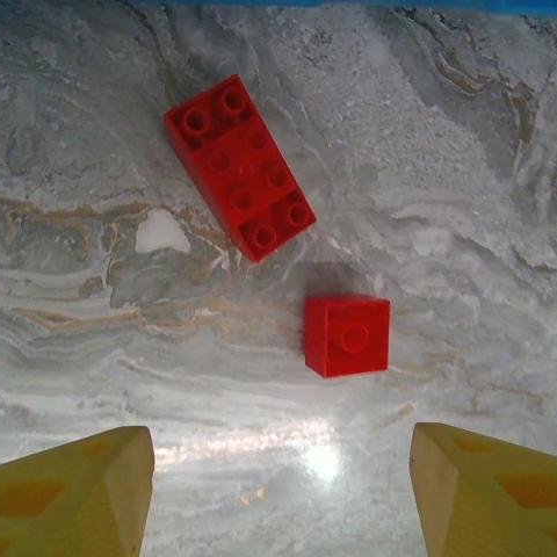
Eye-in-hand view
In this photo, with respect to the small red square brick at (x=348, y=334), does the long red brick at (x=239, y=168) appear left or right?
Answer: left
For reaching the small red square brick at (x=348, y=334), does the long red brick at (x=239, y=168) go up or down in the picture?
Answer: down
